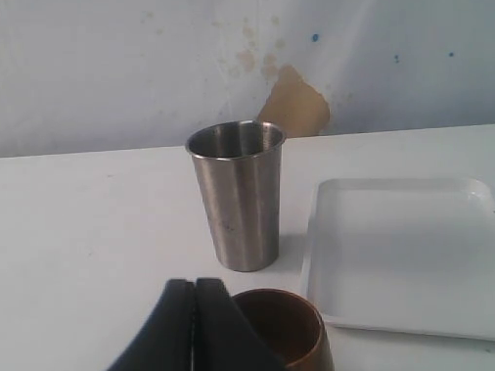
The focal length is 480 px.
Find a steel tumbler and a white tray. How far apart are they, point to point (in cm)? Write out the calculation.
Steel tumbler: pixel (238, 194), depth ≈ 38.2 cm
White tray: pixel (407, 258), depth ≈ 41.8 cm
Difference across the image ≈ 15.9 cm
Depth difference = 41.8 − 38.2 = 3.6 cm
Distance = √(difference across the image² + depth difference²) = √(15.9² + 3.6²) = 16.3 cm
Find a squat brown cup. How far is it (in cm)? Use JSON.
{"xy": [290, 329], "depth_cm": 29.1}
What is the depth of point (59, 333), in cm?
39.3
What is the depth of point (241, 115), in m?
0.769
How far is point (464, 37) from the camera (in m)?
0.670
